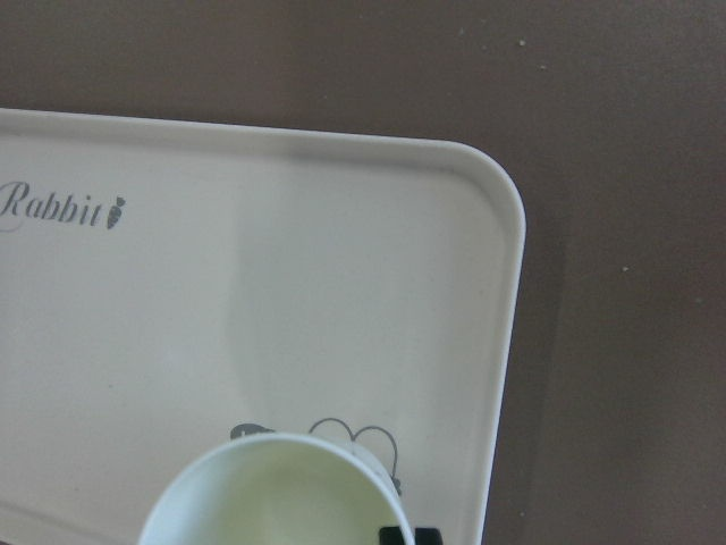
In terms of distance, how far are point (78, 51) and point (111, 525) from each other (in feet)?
0.794

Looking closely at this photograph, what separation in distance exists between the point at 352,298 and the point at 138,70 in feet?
0.511

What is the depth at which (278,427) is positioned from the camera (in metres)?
0.240

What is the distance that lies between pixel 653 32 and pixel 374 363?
0.170 metres

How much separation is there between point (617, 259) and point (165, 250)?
0.202m

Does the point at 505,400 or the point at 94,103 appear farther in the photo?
the point at 94,103

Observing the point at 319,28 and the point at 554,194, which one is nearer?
the point at 554,194

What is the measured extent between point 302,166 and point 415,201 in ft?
0.178

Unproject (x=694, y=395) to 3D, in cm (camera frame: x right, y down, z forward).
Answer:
(12.4, 4.7, 19.6)

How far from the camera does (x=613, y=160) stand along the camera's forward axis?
202mm

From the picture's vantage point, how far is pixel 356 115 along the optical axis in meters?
0.229

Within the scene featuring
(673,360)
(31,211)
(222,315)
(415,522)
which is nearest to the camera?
(673,360)

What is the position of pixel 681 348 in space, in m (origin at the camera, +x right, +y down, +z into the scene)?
(0.119, 0.029, 0.197)

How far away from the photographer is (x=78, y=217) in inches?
10.57

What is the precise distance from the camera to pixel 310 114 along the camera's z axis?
0.770 ft

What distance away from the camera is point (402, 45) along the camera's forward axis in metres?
0.223

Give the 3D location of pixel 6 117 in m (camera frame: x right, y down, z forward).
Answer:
(-0.187, -0.080, 0.272)

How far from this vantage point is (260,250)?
24.1 cm

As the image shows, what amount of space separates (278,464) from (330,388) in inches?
1.62

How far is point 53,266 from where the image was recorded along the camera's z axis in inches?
10.76

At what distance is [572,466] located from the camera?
208 mm

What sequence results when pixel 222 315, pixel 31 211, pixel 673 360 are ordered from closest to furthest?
pixel 673 360 < pixel 222 315 < pixel 31 211
